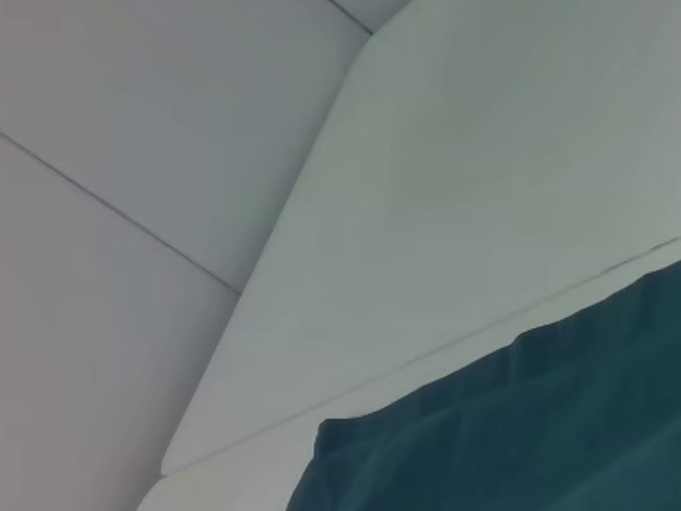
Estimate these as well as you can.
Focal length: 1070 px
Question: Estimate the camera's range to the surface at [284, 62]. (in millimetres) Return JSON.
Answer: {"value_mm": 1245}

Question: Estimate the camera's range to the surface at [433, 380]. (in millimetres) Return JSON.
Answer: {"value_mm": 618}

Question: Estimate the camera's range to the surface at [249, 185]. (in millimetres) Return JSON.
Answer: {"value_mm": 1175}

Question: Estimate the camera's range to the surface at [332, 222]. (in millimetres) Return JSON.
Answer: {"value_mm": 990}

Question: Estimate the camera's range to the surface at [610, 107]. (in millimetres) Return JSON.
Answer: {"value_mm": 638}

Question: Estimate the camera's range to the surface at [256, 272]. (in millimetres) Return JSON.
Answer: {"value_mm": 1111}

